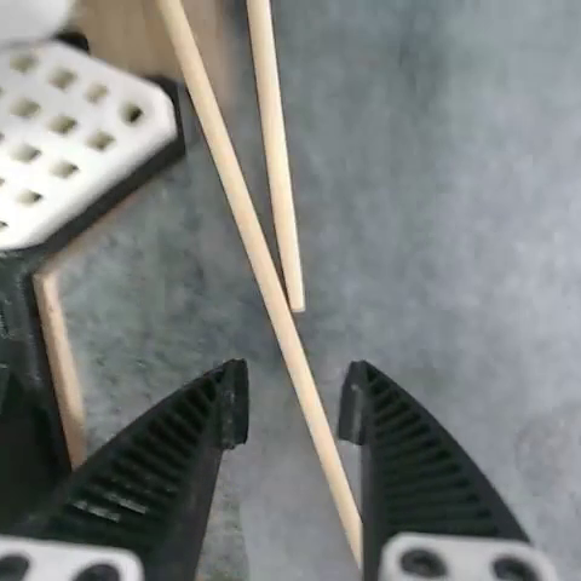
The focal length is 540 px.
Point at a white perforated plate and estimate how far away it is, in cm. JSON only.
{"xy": [12, 138], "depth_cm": 12.2}
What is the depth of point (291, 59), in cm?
13.6
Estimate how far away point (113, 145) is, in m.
0.125
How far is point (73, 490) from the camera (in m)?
0.087
